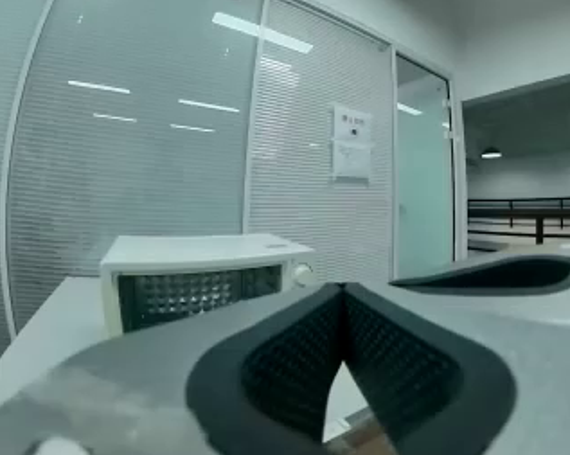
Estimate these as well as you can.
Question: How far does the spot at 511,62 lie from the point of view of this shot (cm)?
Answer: 151.7 centimeters

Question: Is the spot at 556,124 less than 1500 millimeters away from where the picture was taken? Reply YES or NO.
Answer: NO

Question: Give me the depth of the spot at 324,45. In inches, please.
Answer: 55.6 inches

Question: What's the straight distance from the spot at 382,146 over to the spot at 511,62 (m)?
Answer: 1.518 meters

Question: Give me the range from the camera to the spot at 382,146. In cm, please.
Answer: 170.5 centimeters

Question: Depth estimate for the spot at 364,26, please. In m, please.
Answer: 1.489 meters

